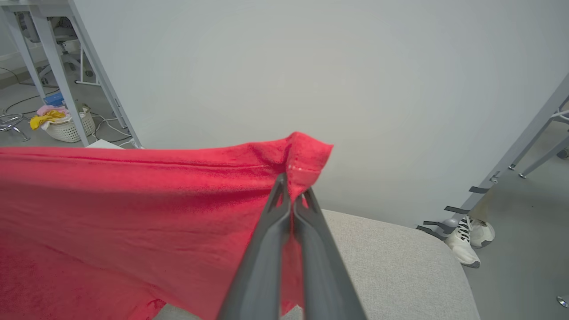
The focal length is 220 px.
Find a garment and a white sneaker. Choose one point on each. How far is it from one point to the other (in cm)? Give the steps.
Garment: pixel (54, 114), depth ≈ 119.5 cm
White sneaker: pixel (482, 234), depth ≈ 86.1 cm
Gap in the image plane ≈ 221.5 cm
Depth gap = 119.5 - 86.1 = 33.4 cm
Total distance = √(gap in the image plane² + depth gap²) = √(221.5² + 33.4²) = 224.0 cm
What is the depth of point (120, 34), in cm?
58.6
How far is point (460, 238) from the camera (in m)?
0.816
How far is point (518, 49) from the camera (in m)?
0.370
